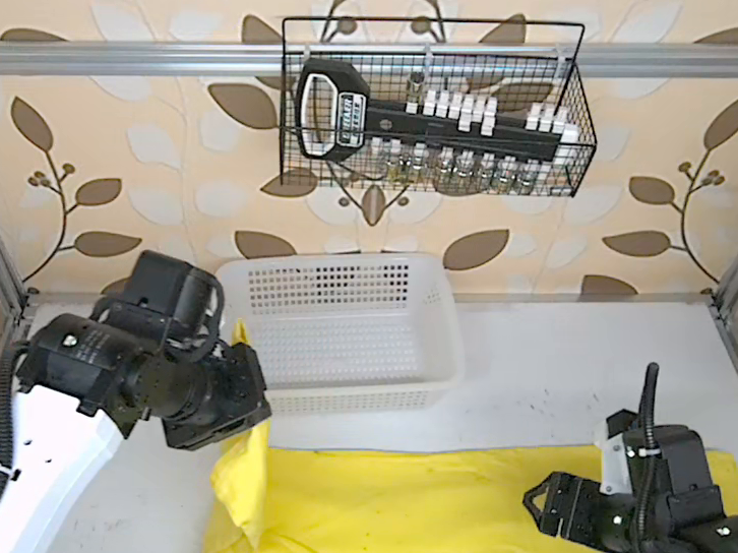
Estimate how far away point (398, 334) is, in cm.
119.0
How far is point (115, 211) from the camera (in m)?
1.129
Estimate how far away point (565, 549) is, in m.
0.922
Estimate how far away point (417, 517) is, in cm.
95.7
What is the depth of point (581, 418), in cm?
109.2
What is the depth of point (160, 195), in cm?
111.3
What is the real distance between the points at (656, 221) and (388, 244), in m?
0.408
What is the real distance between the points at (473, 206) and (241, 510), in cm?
64.0
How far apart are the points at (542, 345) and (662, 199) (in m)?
0.277
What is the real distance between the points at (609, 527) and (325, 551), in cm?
35.0
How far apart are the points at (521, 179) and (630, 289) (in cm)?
46.6
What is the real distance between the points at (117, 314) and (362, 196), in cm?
64.1
